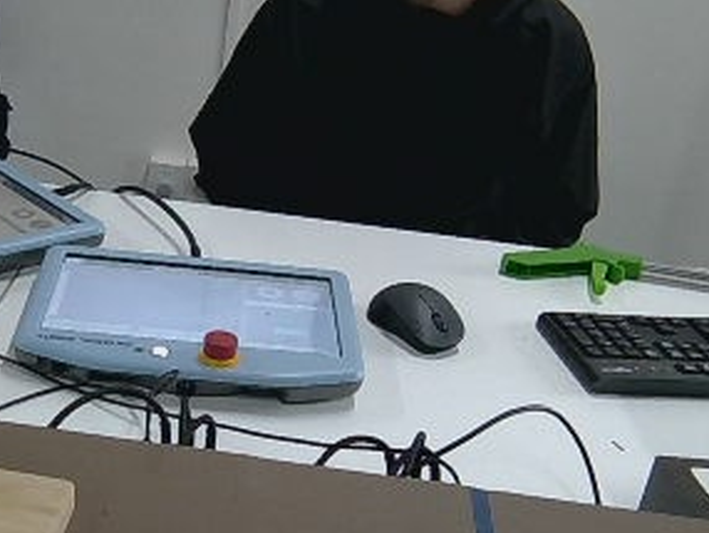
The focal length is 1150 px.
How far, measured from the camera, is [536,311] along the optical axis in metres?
1.217

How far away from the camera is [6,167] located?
1282mm

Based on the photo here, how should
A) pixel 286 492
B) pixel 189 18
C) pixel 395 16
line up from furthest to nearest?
pixel 189 18 → pixel 395 16 → pixel 286 492

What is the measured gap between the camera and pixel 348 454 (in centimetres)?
87.0

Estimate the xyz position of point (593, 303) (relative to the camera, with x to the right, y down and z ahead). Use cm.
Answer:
(25.0, 4.1, 125.7)

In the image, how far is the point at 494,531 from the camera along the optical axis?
2.181 feet

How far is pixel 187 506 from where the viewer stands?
634 millimetres

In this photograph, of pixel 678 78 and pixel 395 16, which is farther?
pixel 678 78

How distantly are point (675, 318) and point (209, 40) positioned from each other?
154.6cm

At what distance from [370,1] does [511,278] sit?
1.605 feet

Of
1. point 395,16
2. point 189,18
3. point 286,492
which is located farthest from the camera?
point 189,18

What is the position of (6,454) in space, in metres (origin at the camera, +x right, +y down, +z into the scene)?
(-0.202, 0.109, 0.643)

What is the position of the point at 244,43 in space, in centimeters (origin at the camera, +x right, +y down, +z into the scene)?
(-15.7, -31.4, 163.8)

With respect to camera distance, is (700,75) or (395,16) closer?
(395,16)

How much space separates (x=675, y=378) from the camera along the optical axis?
3.569 ft

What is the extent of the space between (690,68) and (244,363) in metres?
1.906

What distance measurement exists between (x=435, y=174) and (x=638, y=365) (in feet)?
1.923

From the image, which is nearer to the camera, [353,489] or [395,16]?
[353,489]

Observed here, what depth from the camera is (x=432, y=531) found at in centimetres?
65.5

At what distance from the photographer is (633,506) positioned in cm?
90.8

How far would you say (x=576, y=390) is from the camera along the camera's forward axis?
1071mm

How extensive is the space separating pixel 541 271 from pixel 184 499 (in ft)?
2.433

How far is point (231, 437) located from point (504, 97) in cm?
84.3
